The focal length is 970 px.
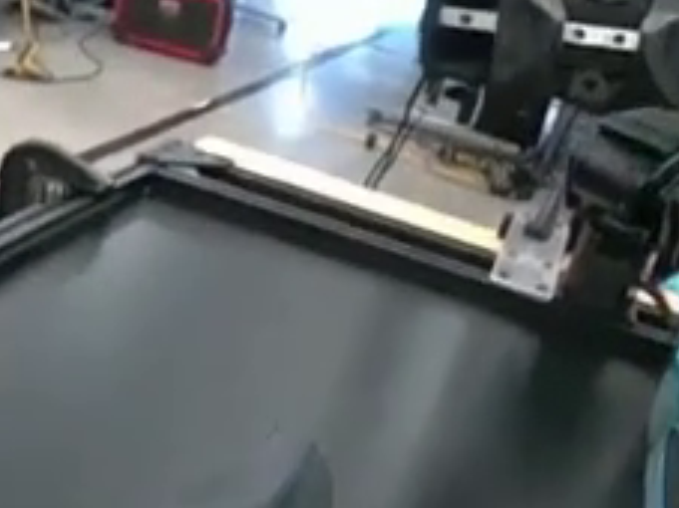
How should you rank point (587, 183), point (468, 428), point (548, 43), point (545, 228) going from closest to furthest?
point (548, 43) < point (468, 428) < point (587, 183) < point (545, 228)

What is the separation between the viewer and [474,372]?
61.7 cm

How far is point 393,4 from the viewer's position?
5.322 m

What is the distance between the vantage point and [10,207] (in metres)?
0.721

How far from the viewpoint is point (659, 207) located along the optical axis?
64.8 centimetres

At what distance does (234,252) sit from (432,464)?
0.833 ft

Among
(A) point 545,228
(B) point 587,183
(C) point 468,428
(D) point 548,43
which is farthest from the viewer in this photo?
(A) point 545,228

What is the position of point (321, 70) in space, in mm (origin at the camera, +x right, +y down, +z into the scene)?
(-80, -909, 4926)

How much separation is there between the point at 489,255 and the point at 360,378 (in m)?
0.241

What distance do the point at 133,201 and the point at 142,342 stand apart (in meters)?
0.204

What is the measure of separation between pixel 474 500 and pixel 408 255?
282 millimetres

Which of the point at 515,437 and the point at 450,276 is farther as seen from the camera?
the point at 450,276

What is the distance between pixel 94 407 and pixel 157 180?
1.003 ft

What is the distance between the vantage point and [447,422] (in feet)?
1.819

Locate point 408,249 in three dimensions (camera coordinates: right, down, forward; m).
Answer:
(0.054, -0.003, 0.746)

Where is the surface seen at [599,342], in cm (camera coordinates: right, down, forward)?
(19.3, 6.6, 70.5)

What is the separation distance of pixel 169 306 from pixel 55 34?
13.687 ft

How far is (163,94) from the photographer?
4037mm

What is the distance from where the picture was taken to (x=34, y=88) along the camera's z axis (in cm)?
373.7

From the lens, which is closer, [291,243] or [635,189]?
[635,189]

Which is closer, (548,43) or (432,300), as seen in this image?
(548,43)

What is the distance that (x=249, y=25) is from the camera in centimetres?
524.2

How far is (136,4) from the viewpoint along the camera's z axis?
4511mm
